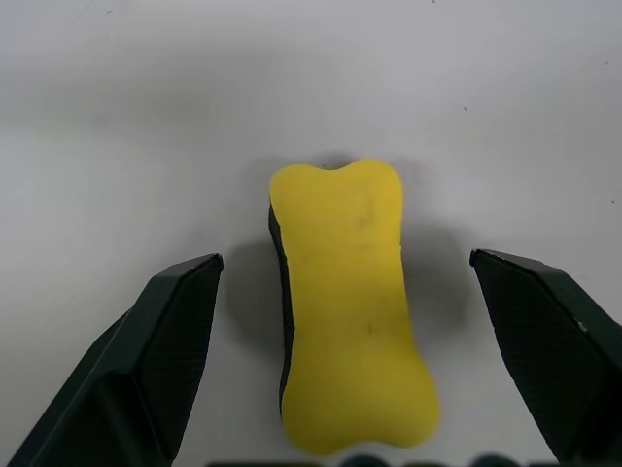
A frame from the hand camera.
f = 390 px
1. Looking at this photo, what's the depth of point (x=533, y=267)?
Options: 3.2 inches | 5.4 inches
3.2 inches
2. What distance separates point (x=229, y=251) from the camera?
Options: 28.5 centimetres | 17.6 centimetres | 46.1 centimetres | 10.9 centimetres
10.9 centimetres
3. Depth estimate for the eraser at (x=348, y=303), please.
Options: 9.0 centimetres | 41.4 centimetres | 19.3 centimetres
9.0 centimetres
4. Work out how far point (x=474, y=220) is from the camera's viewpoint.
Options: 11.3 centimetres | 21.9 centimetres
11.3 centimetres
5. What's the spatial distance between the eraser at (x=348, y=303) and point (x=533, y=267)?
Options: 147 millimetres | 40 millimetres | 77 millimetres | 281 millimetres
40 millimetres
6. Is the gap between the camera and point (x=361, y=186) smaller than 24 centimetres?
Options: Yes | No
Yes
